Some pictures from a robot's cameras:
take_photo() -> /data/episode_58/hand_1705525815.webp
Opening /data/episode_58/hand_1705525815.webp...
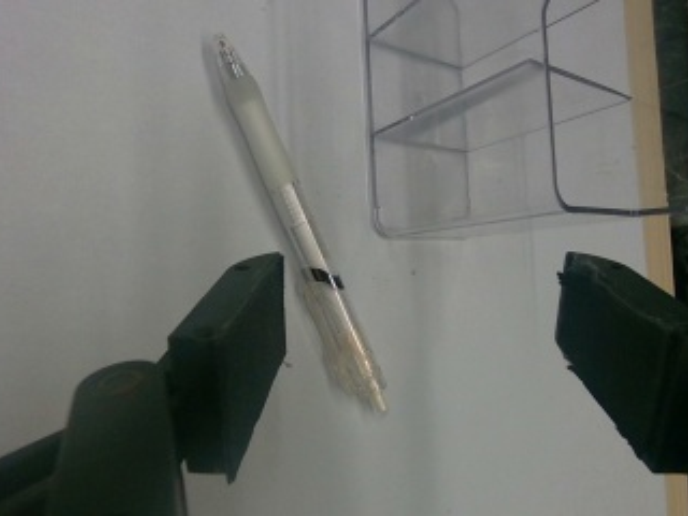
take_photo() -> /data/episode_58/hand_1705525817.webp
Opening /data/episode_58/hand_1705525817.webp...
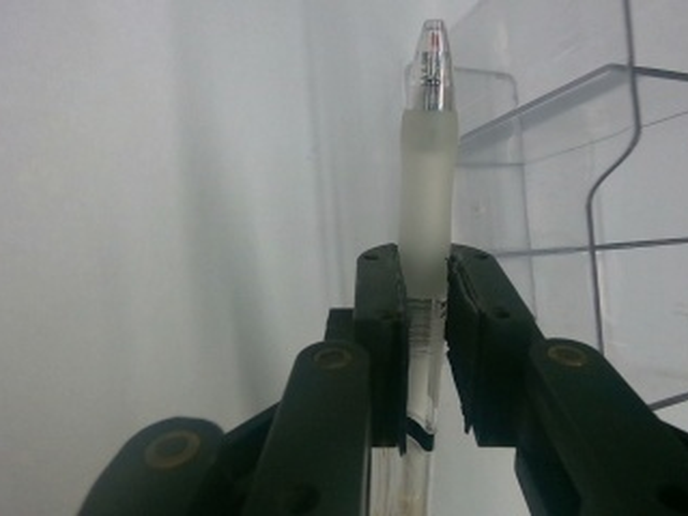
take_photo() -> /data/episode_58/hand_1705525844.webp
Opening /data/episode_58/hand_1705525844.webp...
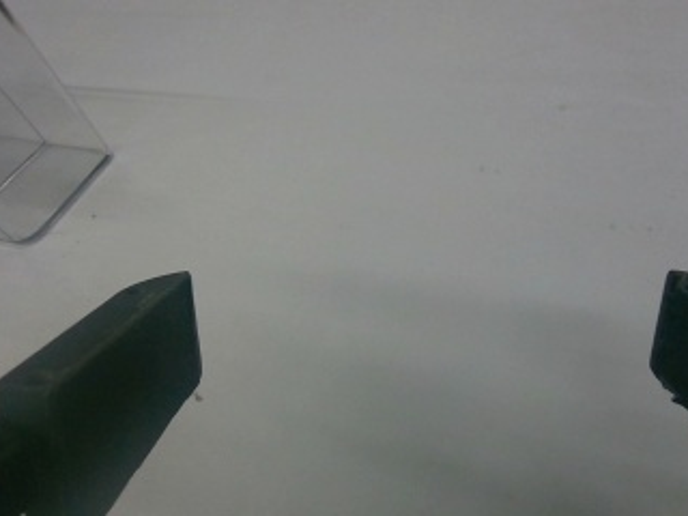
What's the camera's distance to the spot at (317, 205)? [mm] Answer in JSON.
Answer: {"value_mm": 184}
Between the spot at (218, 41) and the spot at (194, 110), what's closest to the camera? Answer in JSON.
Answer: {"value": "spot at (194, 110)"}
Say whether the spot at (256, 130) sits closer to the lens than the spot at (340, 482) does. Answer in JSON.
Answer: {"value": false}
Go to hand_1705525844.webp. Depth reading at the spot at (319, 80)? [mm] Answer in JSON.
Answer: {"value_mm": 237}
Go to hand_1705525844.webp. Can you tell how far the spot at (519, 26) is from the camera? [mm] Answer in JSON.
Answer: {"value_mm": 237}
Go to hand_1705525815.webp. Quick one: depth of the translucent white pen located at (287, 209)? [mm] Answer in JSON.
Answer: {"value_mm": 168}
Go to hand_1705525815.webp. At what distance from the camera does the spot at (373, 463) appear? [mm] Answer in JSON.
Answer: {"value_mm": 187}
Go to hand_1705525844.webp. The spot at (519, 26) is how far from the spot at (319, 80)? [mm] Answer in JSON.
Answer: {"value_mm": 108}
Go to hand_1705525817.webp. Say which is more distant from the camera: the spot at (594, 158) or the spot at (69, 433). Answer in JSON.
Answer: {"value": "spot at (594, 158)"}
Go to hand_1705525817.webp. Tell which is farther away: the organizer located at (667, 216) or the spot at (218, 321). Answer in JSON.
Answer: {"value": "organizer located at (667, 216)"}
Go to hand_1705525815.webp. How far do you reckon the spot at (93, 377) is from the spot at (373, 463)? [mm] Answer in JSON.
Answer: {"value_mm": 144}
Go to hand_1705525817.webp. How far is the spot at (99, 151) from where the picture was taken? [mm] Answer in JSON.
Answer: {"value_mm": 155}
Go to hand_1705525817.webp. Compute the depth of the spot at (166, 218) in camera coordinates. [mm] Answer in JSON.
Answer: {"value_mm": 159}
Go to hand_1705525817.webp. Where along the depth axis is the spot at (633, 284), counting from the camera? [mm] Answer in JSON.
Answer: {"value_mm": 231}
